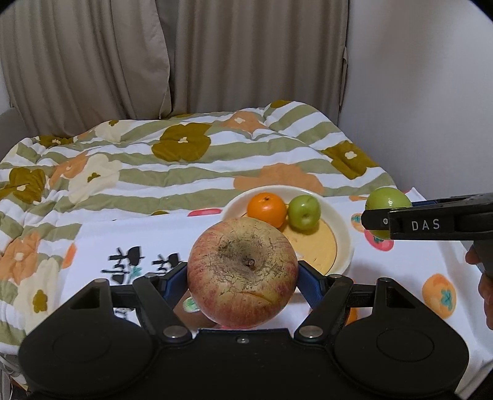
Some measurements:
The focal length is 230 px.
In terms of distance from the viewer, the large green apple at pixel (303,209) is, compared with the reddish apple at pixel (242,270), farther.
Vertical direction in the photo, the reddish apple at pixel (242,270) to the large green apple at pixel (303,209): up.
